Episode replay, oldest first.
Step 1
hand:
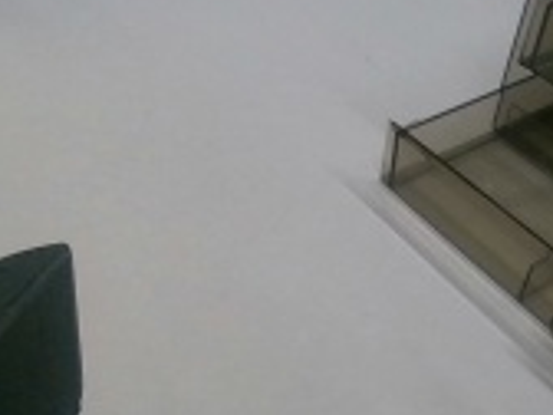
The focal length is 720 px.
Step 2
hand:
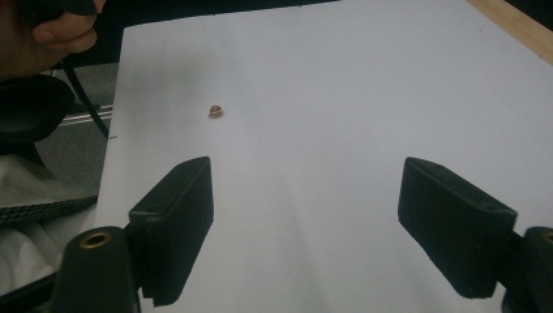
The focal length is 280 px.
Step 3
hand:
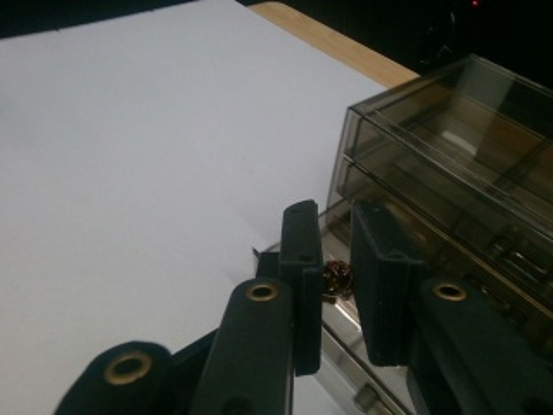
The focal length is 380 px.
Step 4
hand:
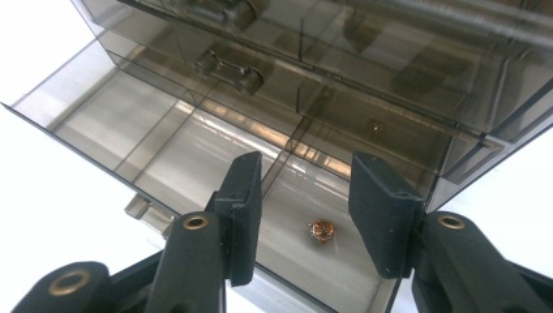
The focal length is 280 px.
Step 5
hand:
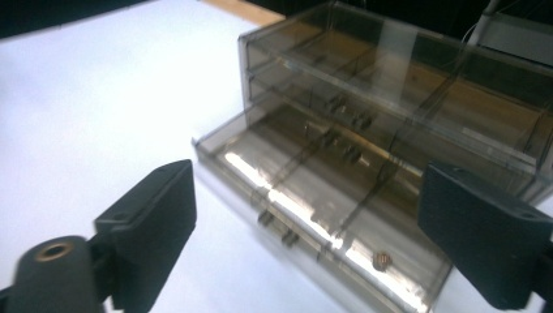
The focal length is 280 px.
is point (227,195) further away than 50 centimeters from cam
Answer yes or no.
no
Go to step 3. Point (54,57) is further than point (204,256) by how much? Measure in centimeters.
By about 17.5 centimeters.
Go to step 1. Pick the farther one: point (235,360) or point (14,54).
Looks like point (14,54).
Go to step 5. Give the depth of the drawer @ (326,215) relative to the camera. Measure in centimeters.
Depth: 23.8 centimeters.
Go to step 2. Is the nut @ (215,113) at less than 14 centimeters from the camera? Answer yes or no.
no
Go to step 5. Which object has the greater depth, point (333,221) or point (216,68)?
It's point (216,68).
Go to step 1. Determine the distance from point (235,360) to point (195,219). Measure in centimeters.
Roughly 6.9 centimeters.
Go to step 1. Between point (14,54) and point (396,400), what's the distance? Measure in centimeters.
Around 26.0 centimeters.
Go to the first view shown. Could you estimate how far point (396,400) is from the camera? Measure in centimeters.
21.8 centimeters or so.
